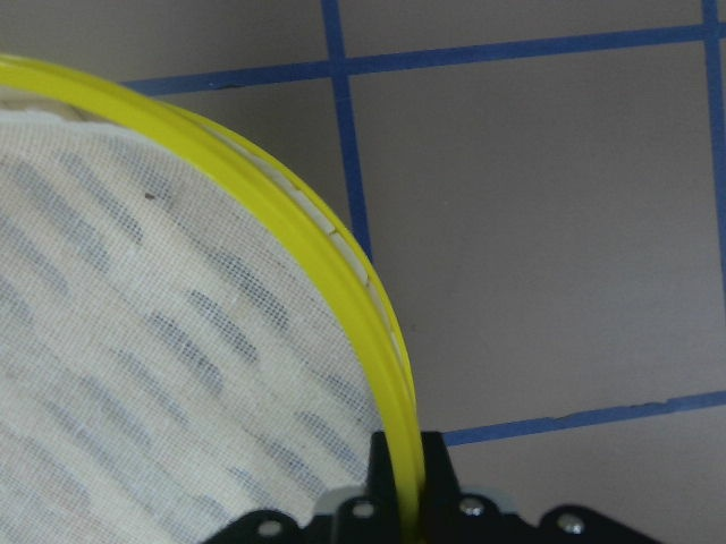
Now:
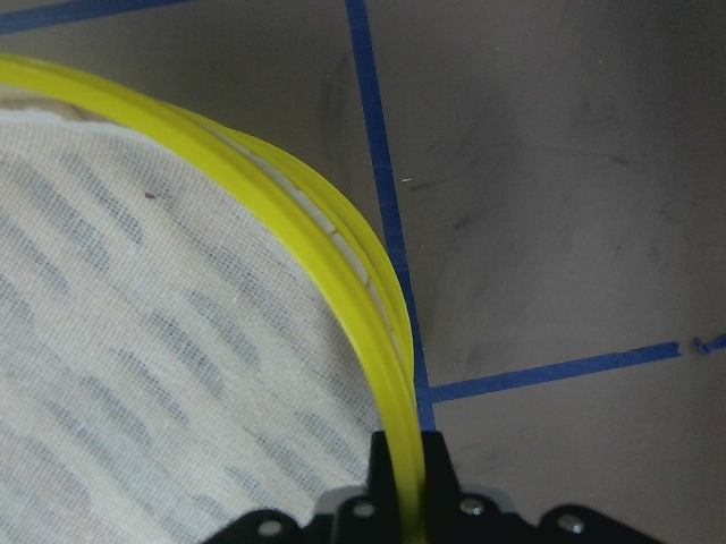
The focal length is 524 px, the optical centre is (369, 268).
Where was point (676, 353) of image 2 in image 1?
hidden
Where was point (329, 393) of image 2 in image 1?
moved
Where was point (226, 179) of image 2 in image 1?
moved
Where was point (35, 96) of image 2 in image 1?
moved
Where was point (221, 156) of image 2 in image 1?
moved
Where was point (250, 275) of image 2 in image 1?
moved
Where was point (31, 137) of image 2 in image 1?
moved
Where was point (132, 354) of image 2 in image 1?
moved
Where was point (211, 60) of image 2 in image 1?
out of view
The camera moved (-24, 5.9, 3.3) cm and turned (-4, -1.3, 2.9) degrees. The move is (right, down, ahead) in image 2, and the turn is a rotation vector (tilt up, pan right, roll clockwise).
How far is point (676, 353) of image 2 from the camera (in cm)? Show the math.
In image 1: hidden, so can't triangulate
Estimated depth ≈ 30.9 cm
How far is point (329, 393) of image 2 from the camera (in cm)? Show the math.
In image 1: it moved, so can't triangulate
Estimated depth ≈ 16.2 cm
